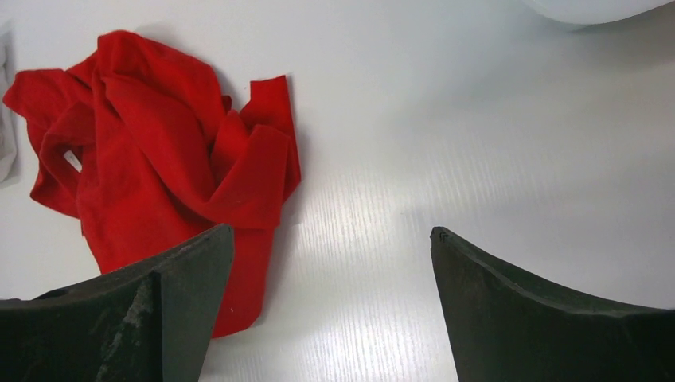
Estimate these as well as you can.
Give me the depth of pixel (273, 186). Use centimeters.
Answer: 28.0 centimeters
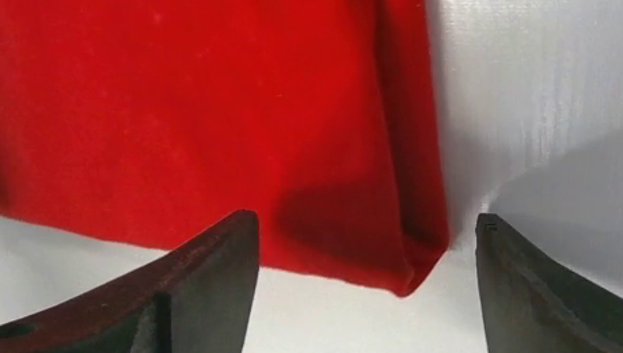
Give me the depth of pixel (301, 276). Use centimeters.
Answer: 20.1 centimeters
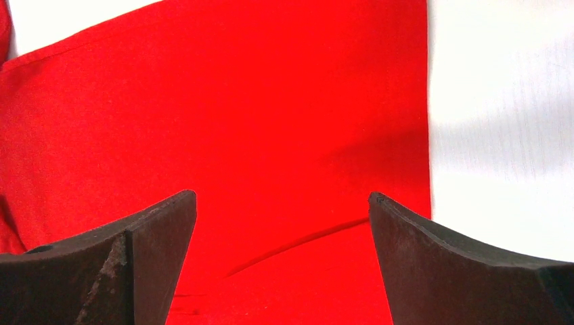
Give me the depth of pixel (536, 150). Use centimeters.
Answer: 17.5 centimeters
